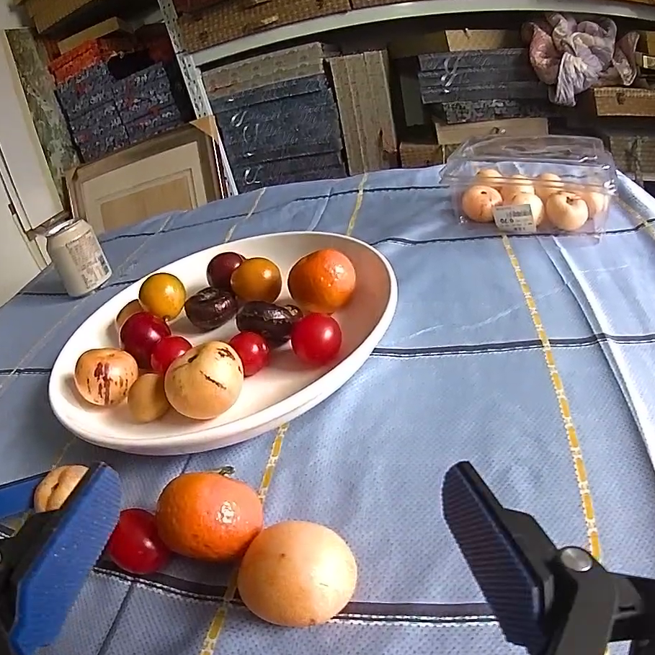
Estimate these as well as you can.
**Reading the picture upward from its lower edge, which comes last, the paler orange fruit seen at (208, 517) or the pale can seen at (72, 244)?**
The pale can.

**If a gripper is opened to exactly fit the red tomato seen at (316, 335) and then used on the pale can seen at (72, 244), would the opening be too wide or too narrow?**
Too narrow.

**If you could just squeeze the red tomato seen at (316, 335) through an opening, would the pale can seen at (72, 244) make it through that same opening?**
No.

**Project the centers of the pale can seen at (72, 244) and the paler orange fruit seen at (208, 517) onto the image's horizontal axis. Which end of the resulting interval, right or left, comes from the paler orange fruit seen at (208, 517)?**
Right.

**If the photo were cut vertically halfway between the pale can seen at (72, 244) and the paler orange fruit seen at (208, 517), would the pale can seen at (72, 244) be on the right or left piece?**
Left.

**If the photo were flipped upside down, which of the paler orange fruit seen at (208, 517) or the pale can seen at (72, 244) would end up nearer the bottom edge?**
The pale can.

